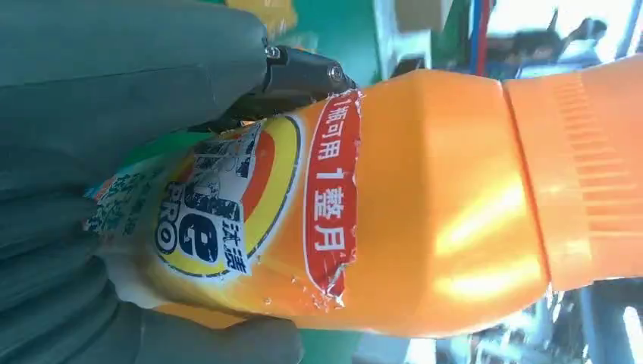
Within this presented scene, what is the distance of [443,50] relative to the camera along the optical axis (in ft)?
7.213

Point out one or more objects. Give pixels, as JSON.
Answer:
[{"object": "bottle", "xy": [425, 213]}]
